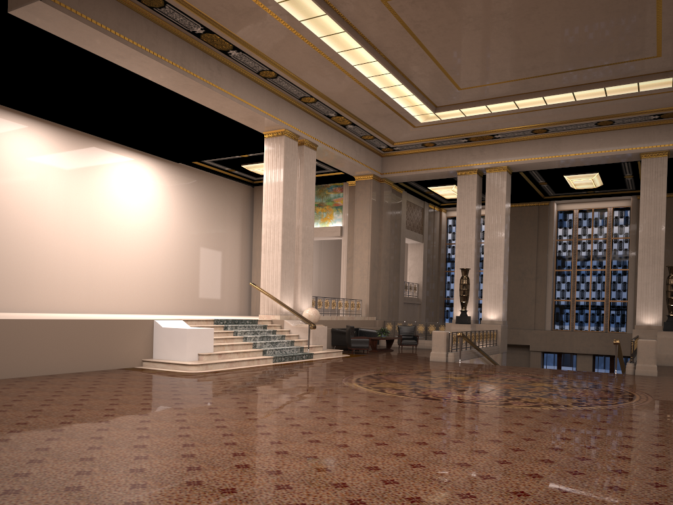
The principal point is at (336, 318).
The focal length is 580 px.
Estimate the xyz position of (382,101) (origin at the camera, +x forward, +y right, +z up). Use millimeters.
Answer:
(16630, 1331, 6241)

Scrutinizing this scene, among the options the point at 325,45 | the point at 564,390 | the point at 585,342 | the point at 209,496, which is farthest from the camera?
the point at 585,342

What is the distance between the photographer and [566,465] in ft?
15.9

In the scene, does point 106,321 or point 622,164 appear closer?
point 106,321

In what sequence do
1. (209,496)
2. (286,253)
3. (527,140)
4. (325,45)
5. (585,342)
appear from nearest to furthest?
(209,496), (325,45), (286,253), (527,140), (585,342)

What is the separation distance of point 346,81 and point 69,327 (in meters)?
9.51

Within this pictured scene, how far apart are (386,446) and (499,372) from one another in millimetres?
8164

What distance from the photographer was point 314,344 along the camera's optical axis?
52.5ft

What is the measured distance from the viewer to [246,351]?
515 inches

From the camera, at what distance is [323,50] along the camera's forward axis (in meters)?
13.5

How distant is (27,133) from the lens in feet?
51.4

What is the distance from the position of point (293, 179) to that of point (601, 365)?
15869mm

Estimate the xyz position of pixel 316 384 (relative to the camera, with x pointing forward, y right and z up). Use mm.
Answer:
(9791, -339, -1104)

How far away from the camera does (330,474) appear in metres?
4.38

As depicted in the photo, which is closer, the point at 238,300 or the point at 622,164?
the point at 622,164

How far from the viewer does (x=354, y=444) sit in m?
5.38

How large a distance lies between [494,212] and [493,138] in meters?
2.44

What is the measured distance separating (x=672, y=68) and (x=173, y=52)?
11881mm

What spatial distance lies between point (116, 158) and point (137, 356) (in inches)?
361

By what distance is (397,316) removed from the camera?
78.2 ft

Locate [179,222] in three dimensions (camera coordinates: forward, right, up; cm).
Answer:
(2068, -560, 344)

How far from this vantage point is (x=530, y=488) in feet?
13.7

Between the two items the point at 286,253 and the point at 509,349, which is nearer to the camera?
the point at 286,253
